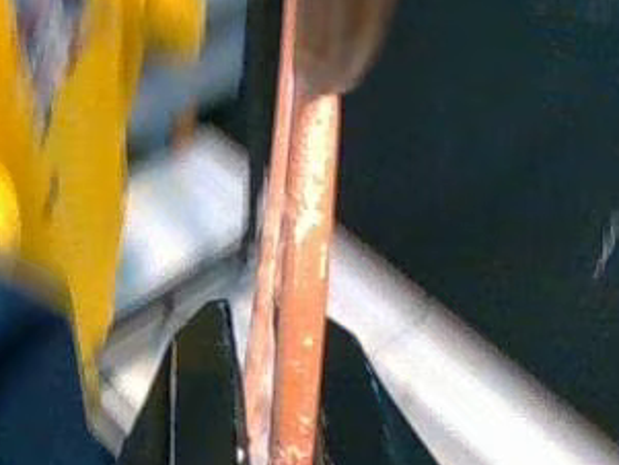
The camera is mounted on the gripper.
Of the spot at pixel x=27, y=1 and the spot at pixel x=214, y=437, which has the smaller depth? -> the spot at pixel x=214, y=437
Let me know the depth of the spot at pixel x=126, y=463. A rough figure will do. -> around 8cm
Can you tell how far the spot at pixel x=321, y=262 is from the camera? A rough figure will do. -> around 7cm
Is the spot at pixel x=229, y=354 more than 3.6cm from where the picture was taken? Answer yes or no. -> yes
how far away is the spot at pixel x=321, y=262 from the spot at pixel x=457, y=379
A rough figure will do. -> around 92cm
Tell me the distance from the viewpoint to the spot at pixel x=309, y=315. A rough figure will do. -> around 7cm
